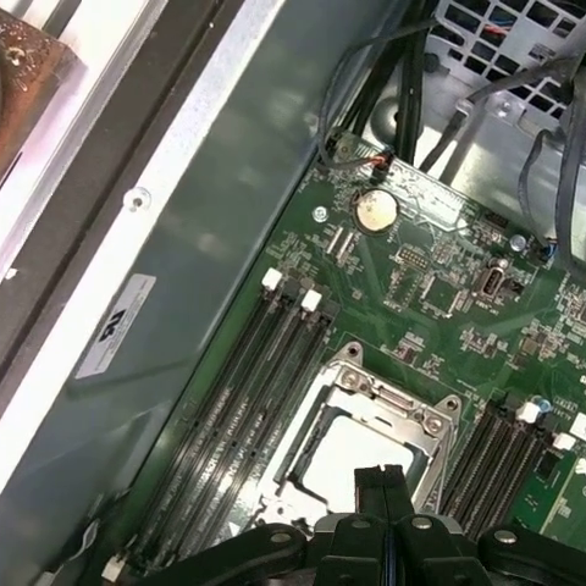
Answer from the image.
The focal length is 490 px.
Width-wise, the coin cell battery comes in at 2.1 cm.
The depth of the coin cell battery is 23.6 cm.
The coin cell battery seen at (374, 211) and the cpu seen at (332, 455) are 11.8 cm apart.
